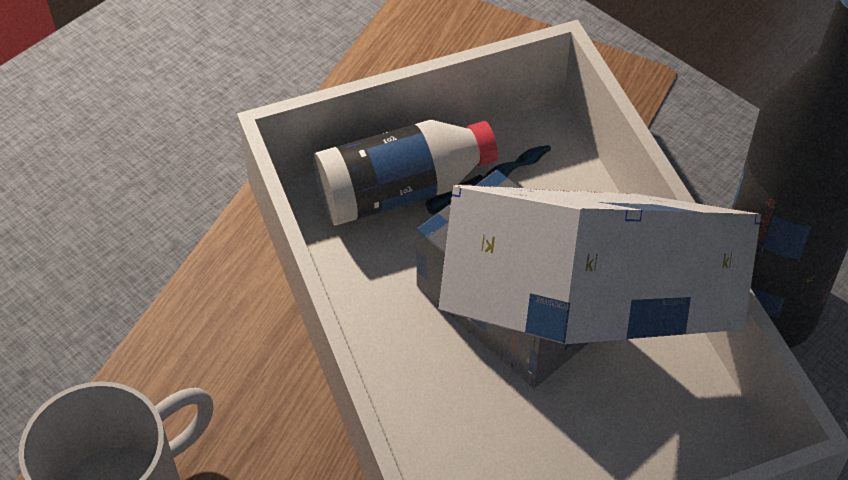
The distance from the camera to the box at (596,263) is 70.4 cm.
From the viewpoint of this photo, the mug at (108,434) is 85.7 cm away.
The z-distance from the camera to the spot at (790,200) is 79.9 cm.
Depth comparison of the spot at (604,0) and the spot at (429,245): the farther is the spot at (604,0).
The estimated depth of the bottle at (399,167) from the camera is 94.6 cm.
Checking the spot at (601,27) against the spot at (388,259), the one with less depth is the spot at (388,259).
The distance from the camera to the spot at (537,63) is 101.0 cm.
The Euclidean distance from the mug at (108,434) to the bottle at (399,167) measures 26.6 cm.
